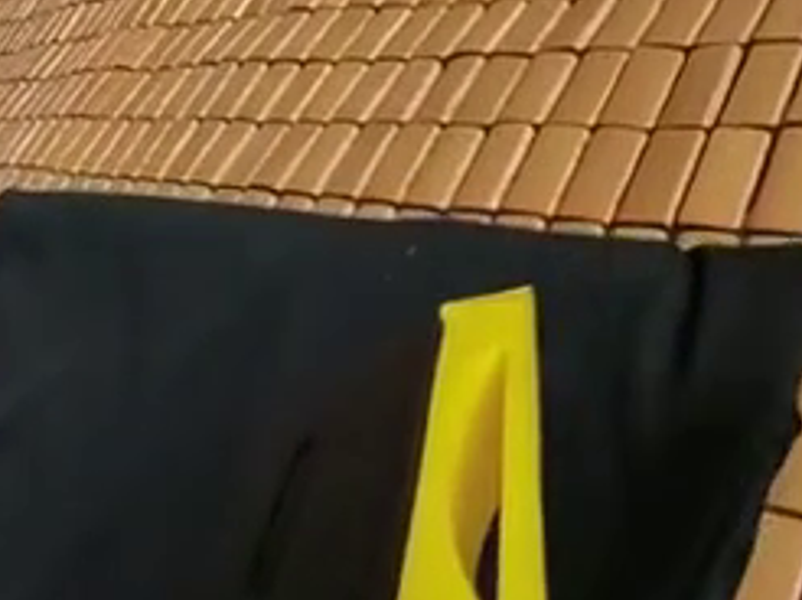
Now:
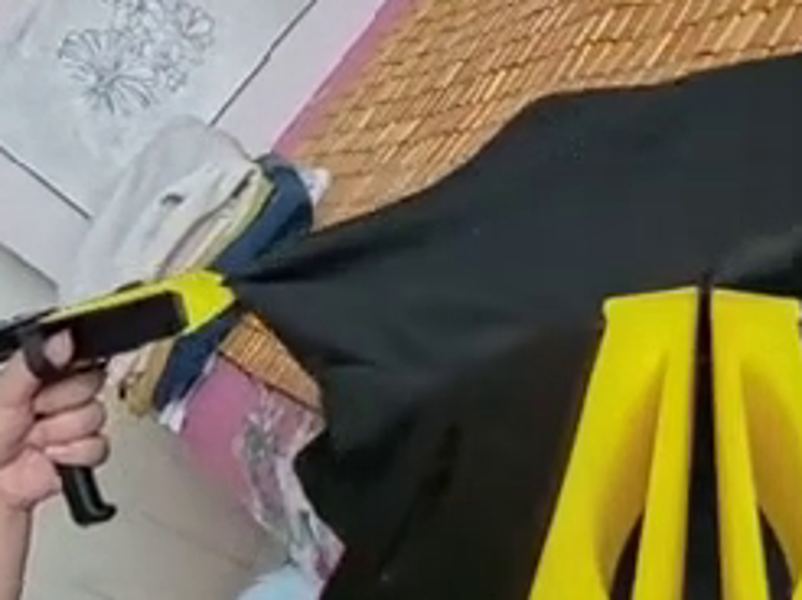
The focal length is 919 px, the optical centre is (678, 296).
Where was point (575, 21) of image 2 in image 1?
out of view
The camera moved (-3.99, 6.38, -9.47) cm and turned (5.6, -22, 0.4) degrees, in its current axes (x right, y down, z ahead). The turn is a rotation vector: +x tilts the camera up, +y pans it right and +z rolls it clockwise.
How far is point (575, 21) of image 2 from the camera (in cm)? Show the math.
Same point in image 1: out of view, so can't triangulate
Depth by eye ≈ 92.5 cm
